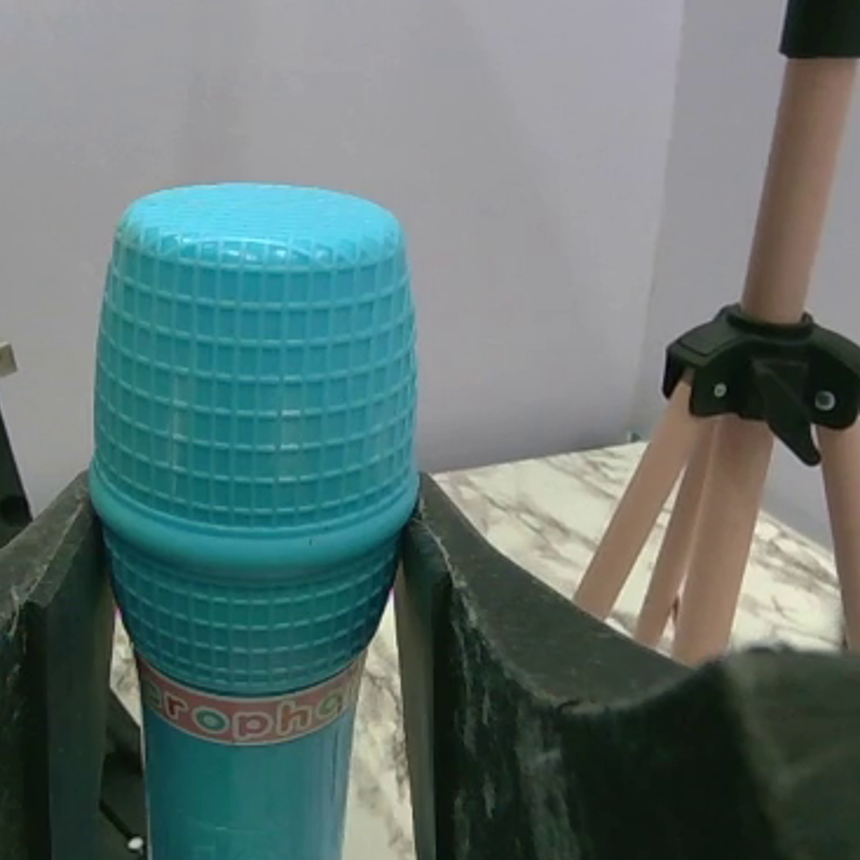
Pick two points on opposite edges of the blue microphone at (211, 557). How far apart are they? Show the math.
Physical size ≈ 3.7 cm
Edges: (108, 557), (397, 557)
Size in pixels = 397 - 108 = 289 px
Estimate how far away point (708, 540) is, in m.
0.323
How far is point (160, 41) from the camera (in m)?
0.686
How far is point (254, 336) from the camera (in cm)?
10.0
